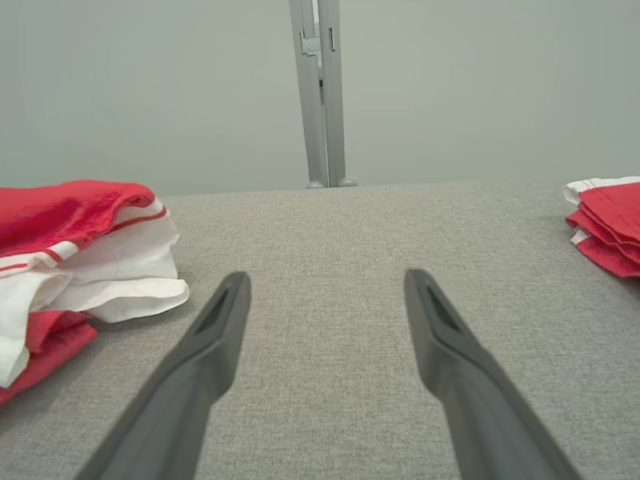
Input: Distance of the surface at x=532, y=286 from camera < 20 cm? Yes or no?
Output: no
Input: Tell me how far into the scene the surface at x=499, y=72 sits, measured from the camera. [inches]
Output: 25.6 in
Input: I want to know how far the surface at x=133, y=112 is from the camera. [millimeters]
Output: 713 mm
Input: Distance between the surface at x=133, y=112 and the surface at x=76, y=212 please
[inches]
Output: 22.1 in
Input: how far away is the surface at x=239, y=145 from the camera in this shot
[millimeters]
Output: 738 mm
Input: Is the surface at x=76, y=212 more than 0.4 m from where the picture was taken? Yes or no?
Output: no
